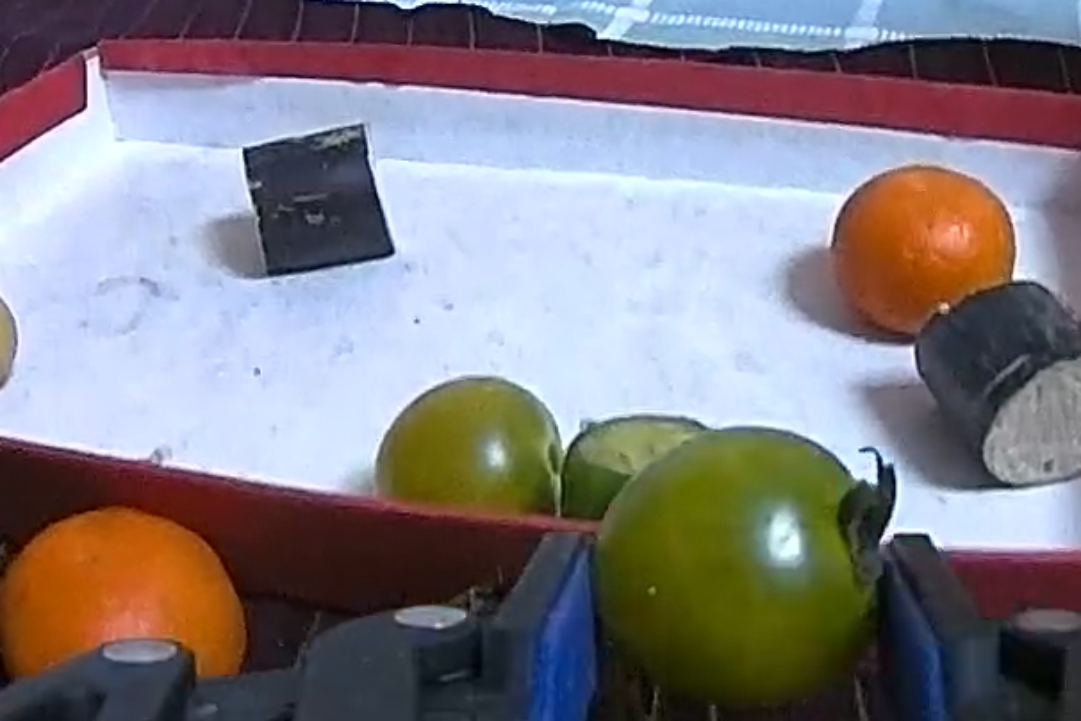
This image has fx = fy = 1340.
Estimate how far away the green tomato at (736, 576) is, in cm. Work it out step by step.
Real span ~ 2.9 cm
Edges: (717, 706), (759, 427)
Span in the image = sqrt((759 - 717)**2 + (706 - 427)**2) = 282 px
Depth = focal length * real span / span in the image = 1340 * 2.9 / 282 = 13.8 cm
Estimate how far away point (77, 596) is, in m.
0.186
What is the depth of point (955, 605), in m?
0.112
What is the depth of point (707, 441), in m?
0.138
